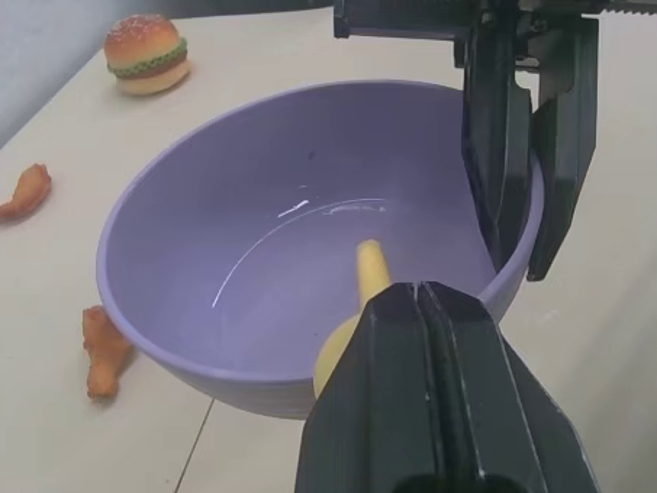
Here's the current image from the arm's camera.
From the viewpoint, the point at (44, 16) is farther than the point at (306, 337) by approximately 56.1 cm.
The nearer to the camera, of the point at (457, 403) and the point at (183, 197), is the point at (457, 403).
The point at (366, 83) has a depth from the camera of 18.9 cm.
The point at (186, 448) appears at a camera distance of 32.2 cm.
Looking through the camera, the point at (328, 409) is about 6.5 cm away.
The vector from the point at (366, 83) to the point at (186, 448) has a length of 23.2 cm.
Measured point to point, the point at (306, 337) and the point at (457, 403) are 11.7 cm apart.
